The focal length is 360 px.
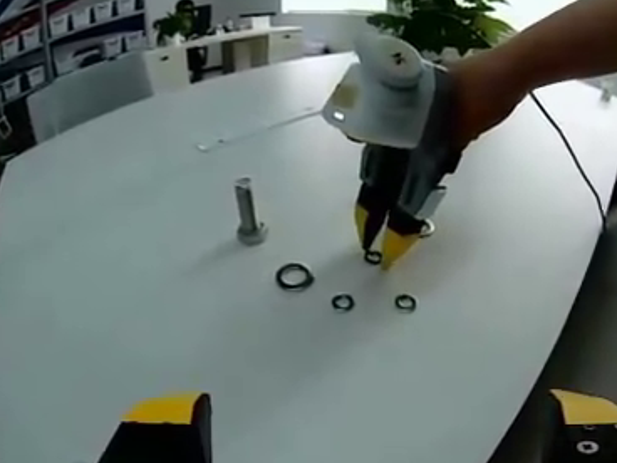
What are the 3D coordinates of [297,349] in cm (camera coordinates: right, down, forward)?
(-1.0, 9.0, 26.0)

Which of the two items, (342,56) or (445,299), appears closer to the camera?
(445,299)

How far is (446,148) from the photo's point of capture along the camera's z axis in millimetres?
244

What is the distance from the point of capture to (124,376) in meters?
0.241

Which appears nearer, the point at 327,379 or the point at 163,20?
the point at 327,379

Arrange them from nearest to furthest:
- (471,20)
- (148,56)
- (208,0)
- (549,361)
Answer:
(549,361)
(471,20)
(148,56)
(208,0)

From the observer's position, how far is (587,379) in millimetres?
202

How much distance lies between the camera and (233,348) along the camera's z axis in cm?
26.4

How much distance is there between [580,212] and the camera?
39.2 cm

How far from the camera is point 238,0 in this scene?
368.4 centimetres

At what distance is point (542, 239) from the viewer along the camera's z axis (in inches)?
13.79

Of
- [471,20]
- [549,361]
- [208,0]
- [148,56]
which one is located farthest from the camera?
[208,0]

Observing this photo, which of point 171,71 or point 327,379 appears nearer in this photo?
point 327,379

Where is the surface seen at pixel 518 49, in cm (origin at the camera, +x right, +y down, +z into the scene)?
(15.4, -14.3, 21.0)

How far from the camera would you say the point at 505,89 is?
221mm

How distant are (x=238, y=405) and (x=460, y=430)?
0.152 meters

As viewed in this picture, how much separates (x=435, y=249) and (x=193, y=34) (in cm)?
290.4

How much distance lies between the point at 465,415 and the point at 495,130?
0.628m

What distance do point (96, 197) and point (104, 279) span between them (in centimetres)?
21.9

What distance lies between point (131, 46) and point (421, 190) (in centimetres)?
398.8

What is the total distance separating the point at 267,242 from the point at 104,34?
3.843m

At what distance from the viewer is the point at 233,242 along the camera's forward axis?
1.223 feet

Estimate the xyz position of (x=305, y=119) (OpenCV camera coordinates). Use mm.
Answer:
(-9, -223, 690)
